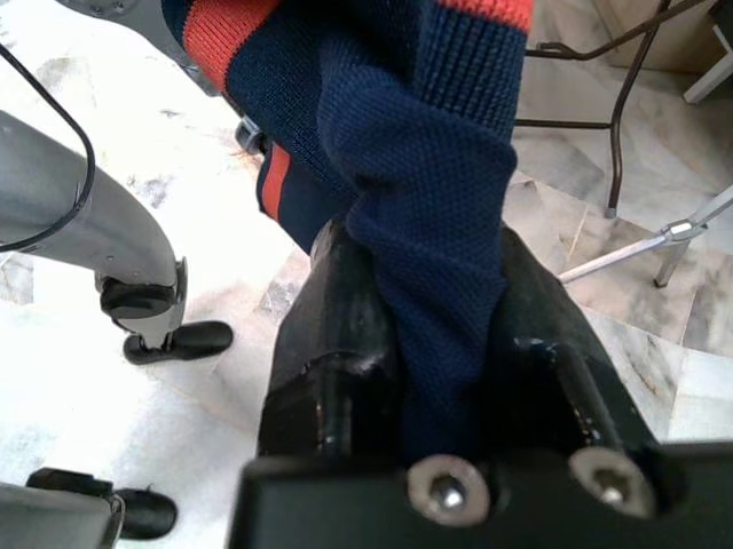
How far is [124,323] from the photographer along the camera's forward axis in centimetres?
54.4

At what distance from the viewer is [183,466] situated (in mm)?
756

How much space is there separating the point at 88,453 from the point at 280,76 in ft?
2.790

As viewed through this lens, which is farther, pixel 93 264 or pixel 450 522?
pixel 93 264

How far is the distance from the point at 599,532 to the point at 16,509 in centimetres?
42.2

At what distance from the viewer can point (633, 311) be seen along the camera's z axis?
1.064m

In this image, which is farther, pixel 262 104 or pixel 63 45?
pixel 63 45

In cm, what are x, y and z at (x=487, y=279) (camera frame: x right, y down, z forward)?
(1.6, 0.1, 6.0)

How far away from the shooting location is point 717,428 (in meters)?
0.991

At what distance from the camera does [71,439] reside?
0.744 meters

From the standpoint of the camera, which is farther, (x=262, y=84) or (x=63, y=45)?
(x=63, y=45)

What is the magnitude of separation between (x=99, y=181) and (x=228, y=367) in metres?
0.512

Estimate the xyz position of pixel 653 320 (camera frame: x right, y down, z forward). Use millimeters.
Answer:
(666, 123, 1066)

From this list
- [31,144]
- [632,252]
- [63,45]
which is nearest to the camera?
[31,144]

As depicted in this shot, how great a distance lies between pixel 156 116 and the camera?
1.019m

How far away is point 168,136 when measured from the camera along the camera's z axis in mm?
1005

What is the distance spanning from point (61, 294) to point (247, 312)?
336 millimetres

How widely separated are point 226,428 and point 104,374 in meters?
0.230

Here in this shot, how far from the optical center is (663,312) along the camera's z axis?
108.1cm

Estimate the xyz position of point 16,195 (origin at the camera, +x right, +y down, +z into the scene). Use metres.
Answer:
(-0.249, -0.052, 0.326)

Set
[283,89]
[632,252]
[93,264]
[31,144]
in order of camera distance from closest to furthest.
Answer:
[283,89]
[31,144]
[93,264]
[632,252]

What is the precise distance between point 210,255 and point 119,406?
314 mm

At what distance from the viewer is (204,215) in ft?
3.107
